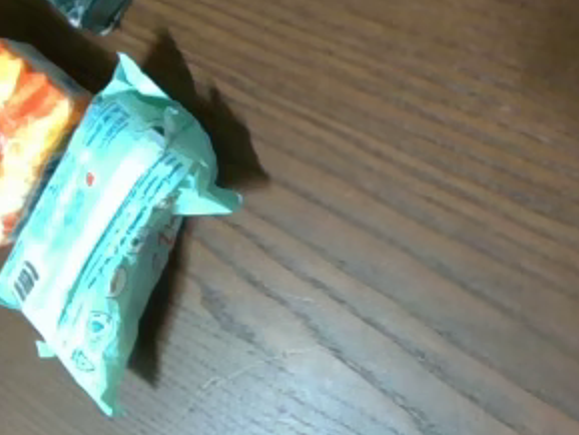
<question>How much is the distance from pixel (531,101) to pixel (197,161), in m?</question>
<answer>0.116</answer>
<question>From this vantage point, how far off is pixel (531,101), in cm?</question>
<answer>21.7</answer>
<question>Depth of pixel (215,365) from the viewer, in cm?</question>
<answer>26.4</answer>
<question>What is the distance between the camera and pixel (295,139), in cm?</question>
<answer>24.7</answer>
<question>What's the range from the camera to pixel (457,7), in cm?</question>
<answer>22.3</answer>
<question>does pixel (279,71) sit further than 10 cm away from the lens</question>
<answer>yes</answer>
